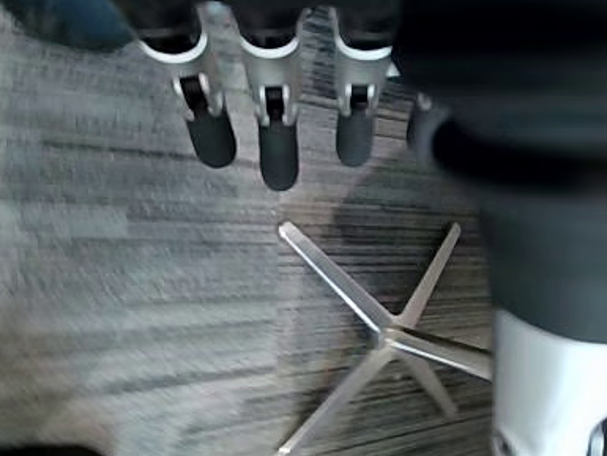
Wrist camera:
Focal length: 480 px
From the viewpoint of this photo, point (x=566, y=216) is six centimetres away.
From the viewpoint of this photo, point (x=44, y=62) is fifty-three centimetres away.
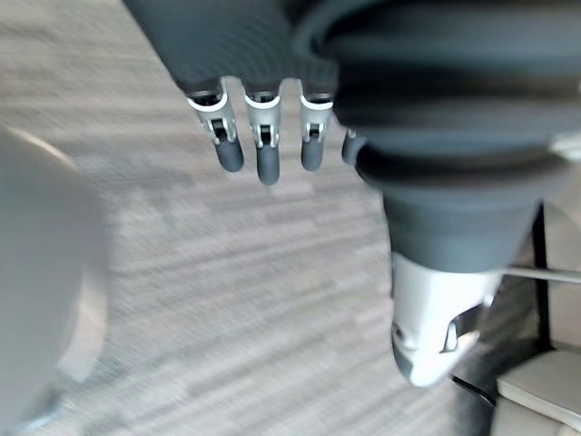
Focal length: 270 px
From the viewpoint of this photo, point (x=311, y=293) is sixty-nine centimetres away.
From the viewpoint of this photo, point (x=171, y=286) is fifty-two centimetres away.
